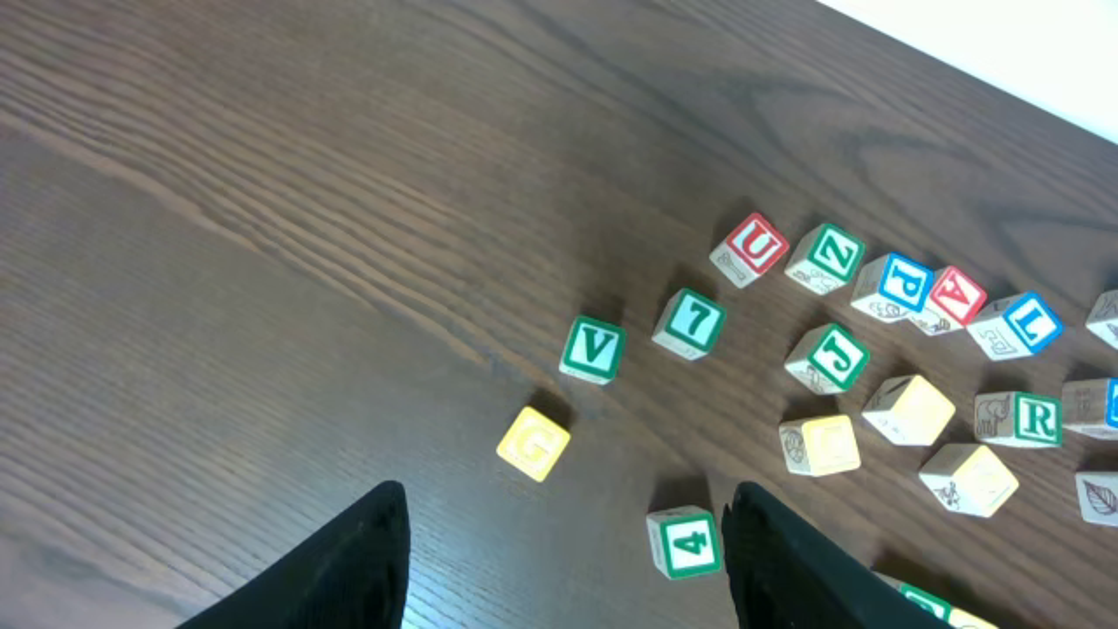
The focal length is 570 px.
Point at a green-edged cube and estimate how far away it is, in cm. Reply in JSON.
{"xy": [689, 329], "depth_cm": 32.5}
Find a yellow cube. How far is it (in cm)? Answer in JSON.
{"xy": [533, 442], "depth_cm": 30.5}
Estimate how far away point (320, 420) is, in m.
0.327
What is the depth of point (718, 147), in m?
0.384
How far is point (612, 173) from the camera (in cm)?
37.4
